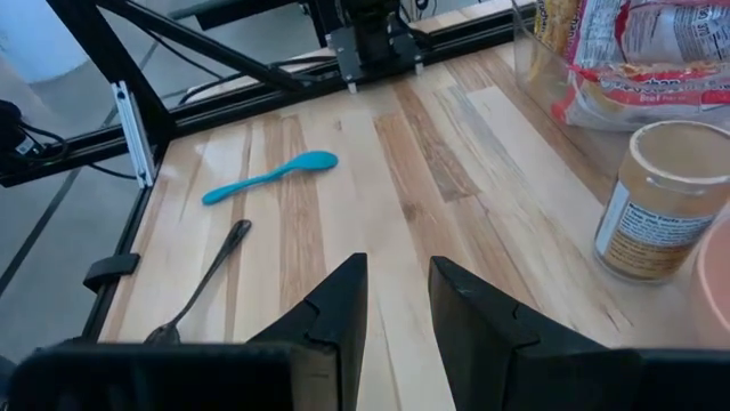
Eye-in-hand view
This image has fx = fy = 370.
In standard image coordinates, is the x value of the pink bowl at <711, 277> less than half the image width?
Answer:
No
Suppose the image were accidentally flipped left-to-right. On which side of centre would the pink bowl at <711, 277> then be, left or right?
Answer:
Left
